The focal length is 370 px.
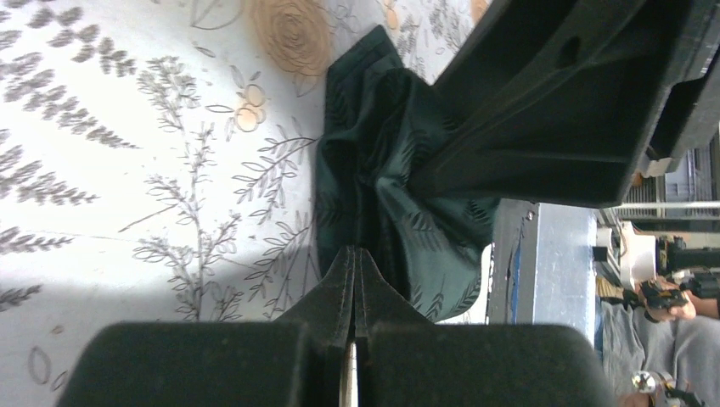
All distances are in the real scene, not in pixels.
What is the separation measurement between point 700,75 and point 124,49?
0.523ft

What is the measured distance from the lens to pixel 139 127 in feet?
0.349

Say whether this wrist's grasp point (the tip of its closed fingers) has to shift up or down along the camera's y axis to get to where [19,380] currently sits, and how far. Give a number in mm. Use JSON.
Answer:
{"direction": "down", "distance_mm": 22}

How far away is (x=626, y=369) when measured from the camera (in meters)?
0.919

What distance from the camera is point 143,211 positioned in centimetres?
10.6

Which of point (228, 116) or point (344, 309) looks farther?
point (228, 116)

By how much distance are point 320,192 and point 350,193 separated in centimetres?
1.4

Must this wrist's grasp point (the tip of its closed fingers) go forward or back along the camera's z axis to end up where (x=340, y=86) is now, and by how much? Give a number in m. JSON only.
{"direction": "forward", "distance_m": 0.019}

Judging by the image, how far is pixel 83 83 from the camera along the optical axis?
0.096 metres

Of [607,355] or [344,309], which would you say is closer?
[344,309]

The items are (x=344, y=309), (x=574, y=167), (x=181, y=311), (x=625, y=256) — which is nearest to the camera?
(x=344, y=309)

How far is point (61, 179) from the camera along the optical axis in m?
0.092

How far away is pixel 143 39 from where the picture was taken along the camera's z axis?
108mm

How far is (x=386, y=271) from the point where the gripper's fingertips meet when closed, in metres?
0.014

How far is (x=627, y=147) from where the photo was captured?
0.394 feet

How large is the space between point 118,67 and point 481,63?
0.134 metres

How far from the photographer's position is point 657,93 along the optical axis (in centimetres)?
10.2

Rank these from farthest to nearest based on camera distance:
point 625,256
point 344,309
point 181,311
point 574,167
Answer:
point 625,256 > point 574,167 > point 181,311 > point 344,309

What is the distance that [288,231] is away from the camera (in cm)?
14.7

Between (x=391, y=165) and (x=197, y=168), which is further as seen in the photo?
(x=391, y=165)

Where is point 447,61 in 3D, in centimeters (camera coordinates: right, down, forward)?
(6.0, -10.4, 25.8)

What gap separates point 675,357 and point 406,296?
119.8 cm

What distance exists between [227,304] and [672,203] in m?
3.764

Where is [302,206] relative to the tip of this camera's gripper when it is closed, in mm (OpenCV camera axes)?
(-23, -19, 4)

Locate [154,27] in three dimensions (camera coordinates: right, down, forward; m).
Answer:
(-0.063, -0.055, 0.110)

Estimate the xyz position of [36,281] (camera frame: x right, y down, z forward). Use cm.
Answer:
(-7.9, 1.8, 8.8)

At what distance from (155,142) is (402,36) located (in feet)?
0.518
